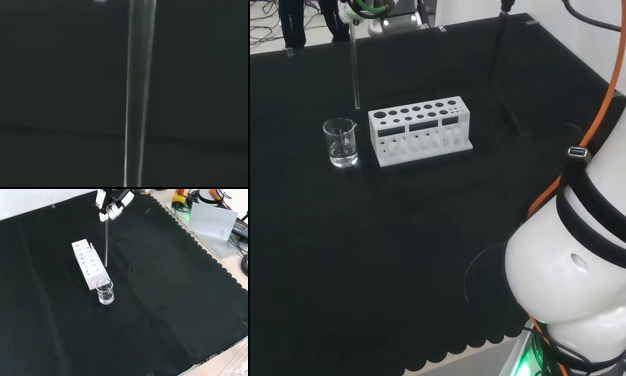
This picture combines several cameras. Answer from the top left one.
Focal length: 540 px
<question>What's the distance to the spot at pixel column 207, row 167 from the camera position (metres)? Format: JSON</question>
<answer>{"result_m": 0.565}</answer>
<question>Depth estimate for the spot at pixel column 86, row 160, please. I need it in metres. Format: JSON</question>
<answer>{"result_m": 0.568}</answer>
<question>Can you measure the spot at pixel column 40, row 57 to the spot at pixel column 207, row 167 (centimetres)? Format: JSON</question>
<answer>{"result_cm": 28.0}</answer>
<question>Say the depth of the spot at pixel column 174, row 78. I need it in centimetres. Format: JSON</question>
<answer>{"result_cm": 68.5}</answer>
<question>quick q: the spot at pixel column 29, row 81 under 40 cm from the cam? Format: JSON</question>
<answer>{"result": false}</answer>
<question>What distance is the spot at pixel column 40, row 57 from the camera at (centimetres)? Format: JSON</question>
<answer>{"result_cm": 72.1}</answer>
